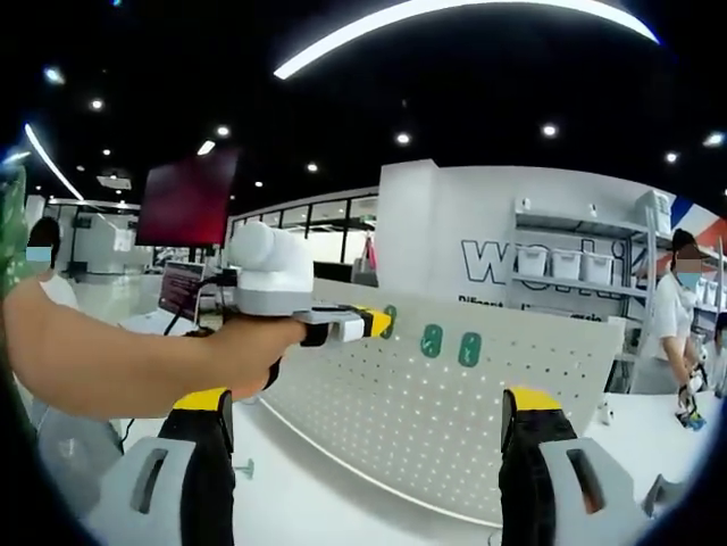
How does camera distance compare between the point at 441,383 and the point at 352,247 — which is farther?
the point at 352,247

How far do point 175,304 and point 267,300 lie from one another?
0.927 metres

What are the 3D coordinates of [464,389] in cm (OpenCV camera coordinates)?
(12.4, 13.8, 26.8)

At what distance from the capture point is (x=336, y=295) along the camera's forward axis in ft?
1.306

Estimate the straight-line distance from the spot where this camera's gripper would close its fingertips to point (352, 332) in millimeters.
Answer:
107

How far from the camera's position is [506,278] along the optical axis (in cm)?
229.0

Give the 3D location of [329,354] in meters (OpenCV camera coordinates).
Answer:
(-0.066, 0.128, 0.407)

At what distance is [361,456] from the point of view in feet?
1.188

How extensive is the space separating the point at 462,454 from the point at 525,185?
9.290 ft

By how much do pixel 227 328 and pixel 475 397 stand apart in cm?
28.7

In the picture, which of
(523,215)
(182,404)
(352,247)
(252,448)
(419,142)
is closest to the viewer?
(182,404)

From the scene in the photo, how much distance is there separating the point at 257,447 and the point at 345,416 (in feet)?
0.750

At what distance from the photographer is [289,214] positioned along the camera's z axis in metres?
5.157

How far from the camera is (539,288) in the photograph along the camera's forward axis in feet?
6.788

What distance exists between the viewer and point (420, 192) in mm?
2649

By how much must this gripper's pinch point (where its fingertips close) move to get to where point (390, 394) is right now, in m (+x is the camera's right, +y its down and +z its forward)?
(0.023, 0.114, 0.205)

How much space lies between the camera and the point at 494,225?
236.3 centimetres

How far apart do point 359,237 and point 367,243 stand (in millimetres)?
1168

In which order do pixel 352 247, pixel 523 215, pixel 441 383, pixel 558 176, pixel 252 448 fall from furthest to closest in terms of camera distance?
pixel 352 247
pixel 558 176
pixel 523 215
pixel 252 448
pixel 441 383

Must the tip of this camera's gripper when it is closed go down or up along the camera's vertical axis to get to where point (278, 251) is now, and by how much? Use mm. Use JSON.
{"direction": "up", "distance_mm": 78}

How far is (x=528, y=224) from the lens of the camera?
1927 mm

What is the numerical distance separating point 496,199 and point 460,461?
275.4 centimetres

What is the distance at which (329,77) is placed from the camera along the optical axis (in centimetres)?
185.8

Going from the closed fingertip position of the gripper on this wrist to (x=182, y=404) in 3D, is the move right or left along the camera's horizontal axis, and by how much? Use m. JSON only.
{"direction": "left", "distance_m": 0.092}

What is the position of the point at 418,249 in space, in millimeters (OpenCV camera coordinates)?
(581, -360, 2662)

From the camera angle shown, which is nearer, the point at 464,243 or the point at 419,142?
the point at 464,243

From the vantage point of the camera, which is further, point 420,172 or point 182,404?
point 420,172
